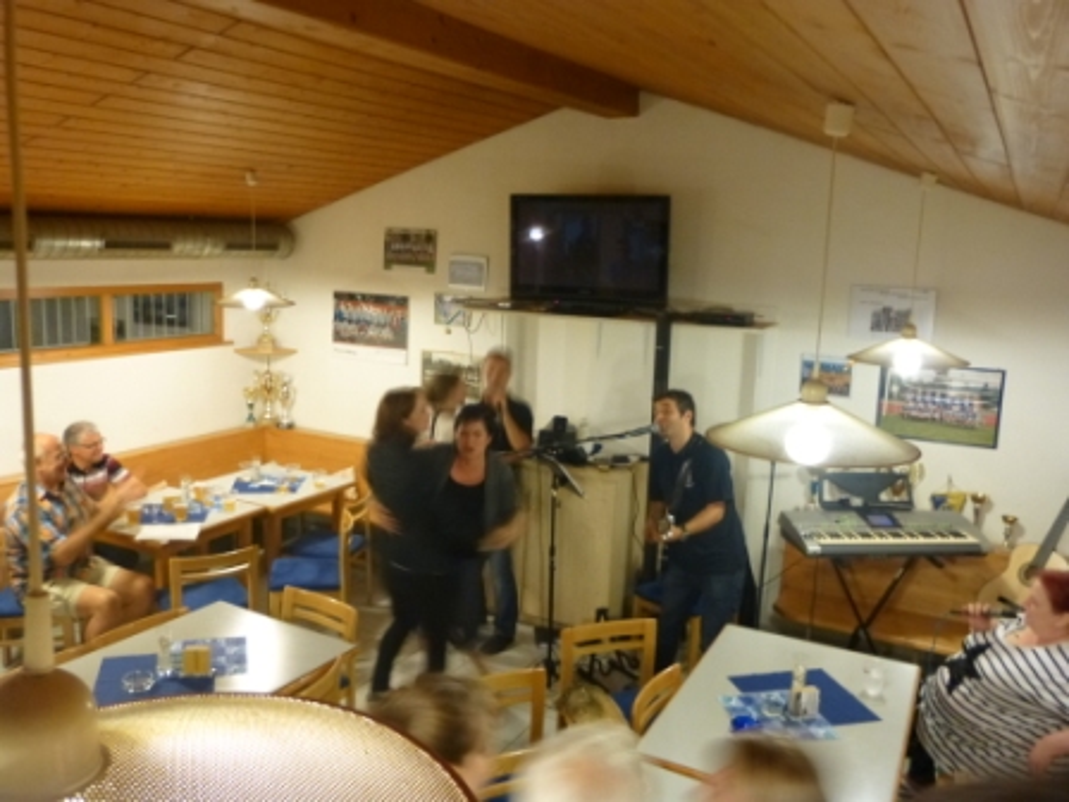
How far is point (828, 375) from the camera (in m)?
5.098
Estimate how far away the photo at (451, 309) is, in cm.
621.9
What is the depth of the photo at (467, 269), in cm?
610.6
